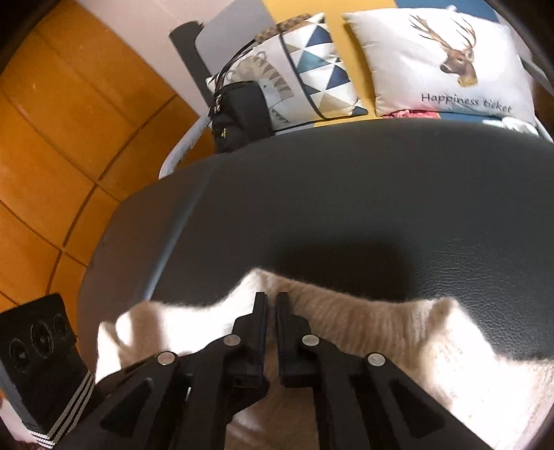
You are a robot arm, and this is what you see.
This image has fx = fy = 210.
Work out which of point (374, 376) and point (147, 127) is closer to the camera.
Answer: Point (374, 376) sits closer.
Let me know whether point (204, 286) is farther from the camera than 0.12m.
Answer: yep
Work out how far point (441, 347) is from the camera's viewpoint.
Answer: I'd estimate 0.063m.
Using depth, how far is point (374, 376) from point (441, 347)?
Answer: Straight line: 0.043m.
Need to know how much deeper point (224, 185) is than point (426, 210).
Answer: That's about 0.139m.
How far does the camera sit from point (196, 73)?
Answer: 0.705m.
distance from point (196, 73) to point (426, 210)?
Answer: About 1.068m apart.
